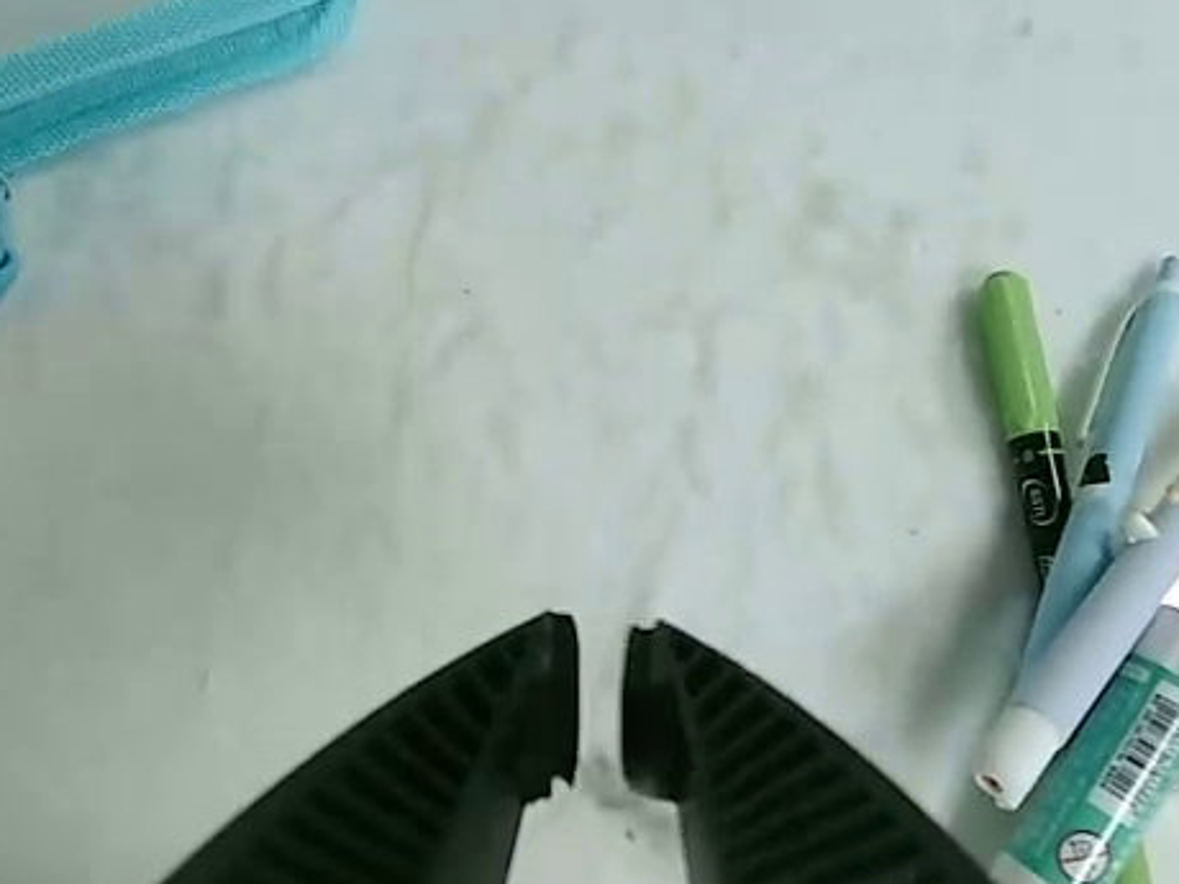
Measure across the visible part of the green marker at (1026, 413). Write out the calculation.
Real span: about 6.5 cm
Edges: (996, 273), (1055, 546)
Apparent span = sqrt((1055 - 996)^2 + (546 - 273)^2) = 279 px
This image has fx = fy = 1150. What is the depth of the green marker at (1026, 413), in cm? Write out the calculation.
Distance from the camera = focal length * real span / apparent span = 1150 * 6.5 / 279 = 26.8 cm
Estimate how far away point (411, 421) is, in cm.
25.0
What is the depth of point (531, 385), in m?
0.26
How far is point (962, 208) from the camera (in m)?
0.28
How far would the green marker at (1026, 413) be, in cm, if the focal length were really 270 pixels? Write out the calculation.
Distance from the camera = focal length * real span / apparent span = 270 * 6.5 / 279 = 6.3 cm
